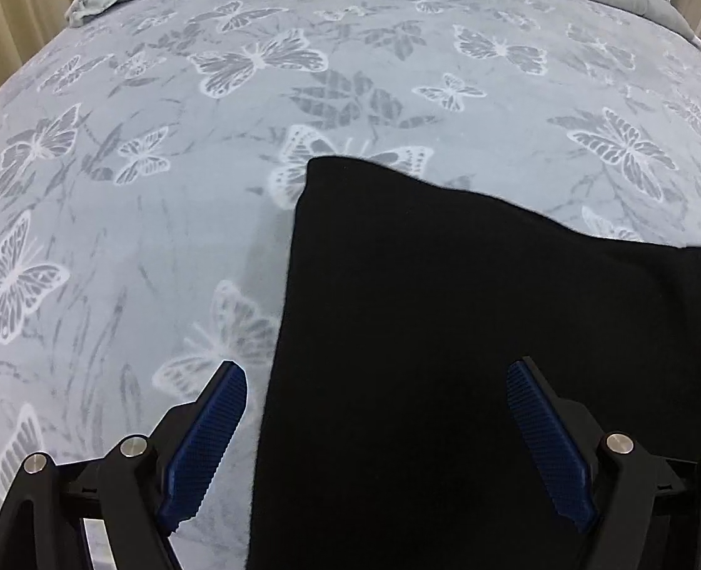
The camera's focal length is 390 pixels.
Q1. How far apart are the spot at pixel <546, 452> and the spot at pixel <267, 448> in real space, point to point in millimetres?
A1. 108

Q2. How far apart are the spot at pixel <441, 458> and the spot at pixel <159, 119> in real space, point to point in millimetres?
A2. 342

Q3. How far apart are the spot at pixel <79, 306> and the spot at pixel <541, 69> in real space, point to point in millimetres?
A3. 499

Q4. Estimate the distance from the camera to the spot at pixel <541, 69>. I need it in millimetres.
A4. 361

Q5. Find the distance between the spot at pixel <441, 458> and the camera. I need it in millimetres.
A5. 144

